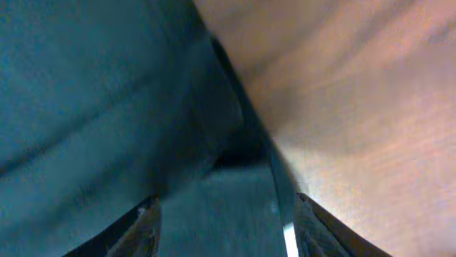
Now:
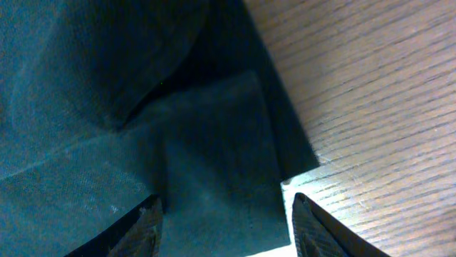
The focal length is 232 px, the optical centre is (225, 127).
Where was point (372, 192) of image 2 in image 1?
hidden
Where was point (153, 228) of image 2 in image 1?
on the gripper
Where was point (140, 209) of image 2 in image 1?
on the gripper
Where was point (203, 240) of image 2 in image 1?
out of view
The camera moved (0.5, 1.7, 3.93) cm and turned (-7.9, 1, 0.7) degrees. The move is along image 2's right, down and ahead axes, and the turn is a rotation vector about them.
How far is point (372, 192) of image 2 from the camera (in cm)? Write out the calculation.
Same point in image 1: hidden, so can't triangulate
Depth by eye ≈ 10.5 cm
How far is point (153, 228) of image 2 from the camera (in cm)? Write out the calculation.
Same point in image 1: it moves with the camera, so can't triangulate
Depth by eye ≈ 8.5 cm
